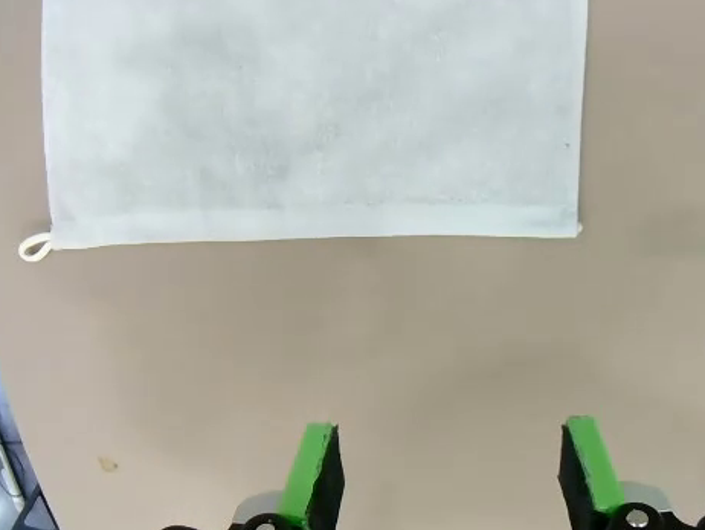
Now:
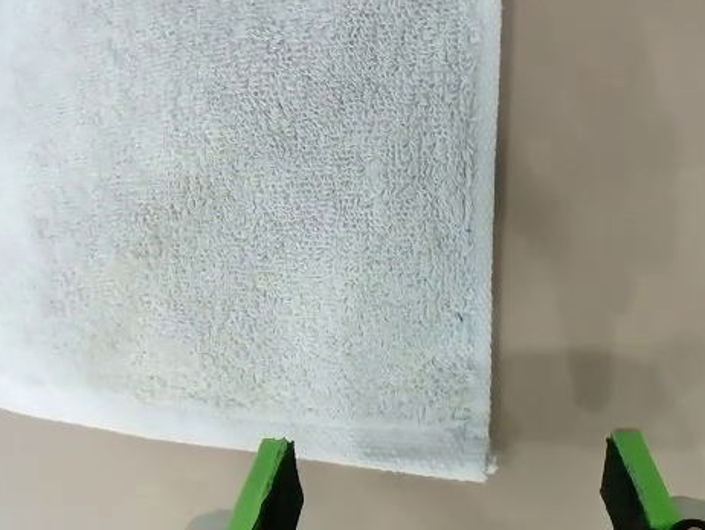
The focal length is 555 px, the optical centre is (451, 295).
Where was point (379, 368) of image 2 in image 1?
[523, 177]
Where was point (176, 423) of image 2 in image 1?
[387, 226]
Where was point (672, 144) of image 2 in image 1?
[653, 72]
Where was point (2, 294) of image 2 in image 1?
[252, 150]
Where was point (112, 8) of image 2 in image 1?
out of view
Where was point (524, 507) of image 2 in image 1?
[592, 263]
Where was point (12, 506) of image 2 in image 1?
[174, 353]
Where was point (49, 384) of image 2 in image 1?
[279, 214]
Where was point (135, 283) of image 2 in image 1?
[381, 134]
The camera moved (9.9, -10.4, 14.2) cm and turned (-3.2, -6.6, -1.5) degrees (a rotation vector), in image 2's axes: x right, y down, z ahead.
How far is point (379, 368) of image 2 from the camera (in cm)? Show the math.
In image 1: (523, 177)
Lens distortion: small
Corrected for the turn = (523, 177) rotated by (3.2, 6.6, 1.5) degrees = (594, 144)
Shift in y = 144 - 368 = -224 px
Pixels from centre = 144 - 295 = -151 px
Depth = (focal length * move down - pixels from centre * move ahead) / shift = (555 * (-10.4) - (-151) * 14.2) / (-224) = (-5772 - (-2144.2)) / (-224) = -3627.8 / (-224) = 16.2 cm
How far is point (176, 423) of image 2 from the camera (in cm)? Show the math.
In image 1: (387, 226)
Lens distortion: too large to triangulate
Depth ≈ 17.7 cm
